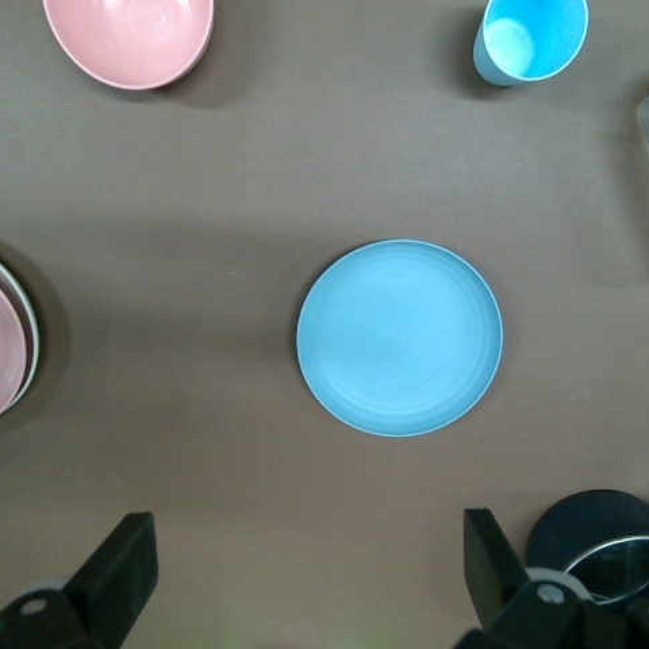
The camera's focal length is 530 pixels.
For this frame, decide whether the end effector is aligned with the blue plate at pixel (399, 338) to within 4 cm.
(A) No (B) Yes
A
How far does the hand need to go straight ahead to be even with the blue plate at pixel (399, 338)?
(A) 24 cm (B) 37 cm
B
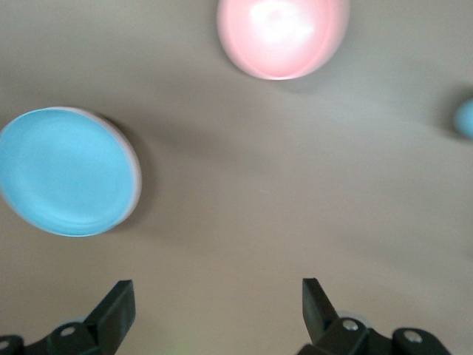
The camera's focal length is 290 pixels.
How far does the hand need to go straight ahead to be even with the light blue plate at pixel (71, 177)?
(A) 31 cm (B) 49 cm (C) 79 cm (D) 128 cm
A
